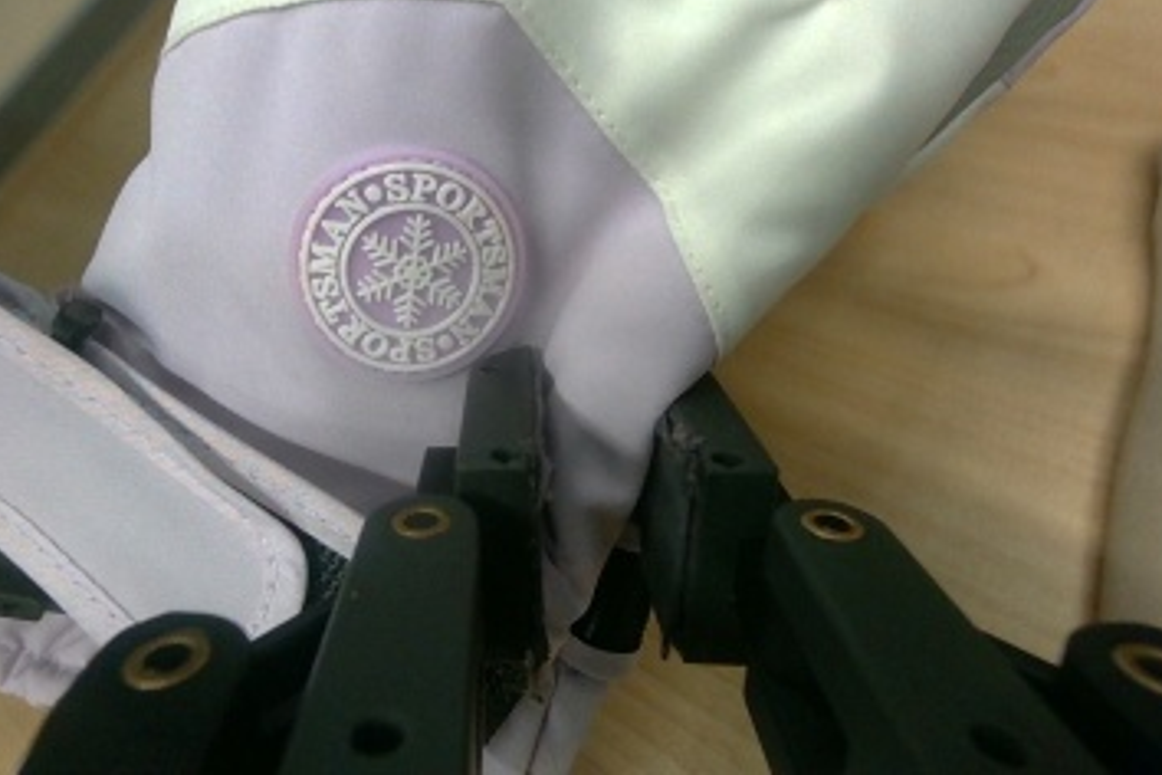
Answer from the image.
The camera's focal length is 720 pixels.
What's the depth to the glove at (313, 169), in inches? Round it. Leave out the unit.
3
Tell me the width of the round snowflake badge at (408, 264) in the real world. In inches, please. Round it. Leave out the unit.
1
